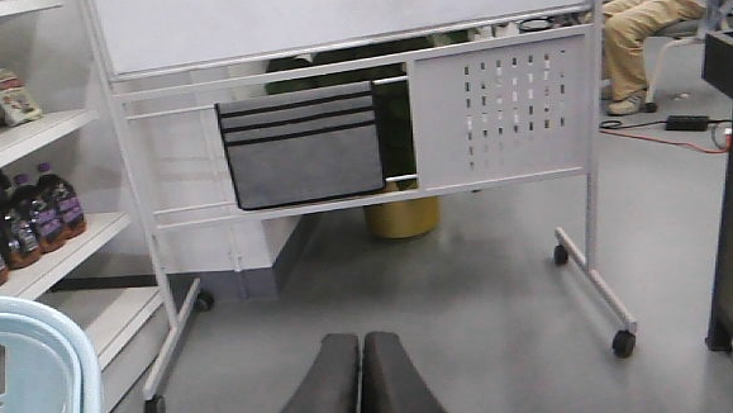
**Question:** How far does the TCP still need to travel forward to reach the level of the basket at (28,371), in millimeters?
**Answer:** 173 mm forward.

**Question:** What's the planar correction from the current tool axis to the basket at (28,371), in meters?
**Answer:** Move 0.166 m to the left and 0.115 m down.

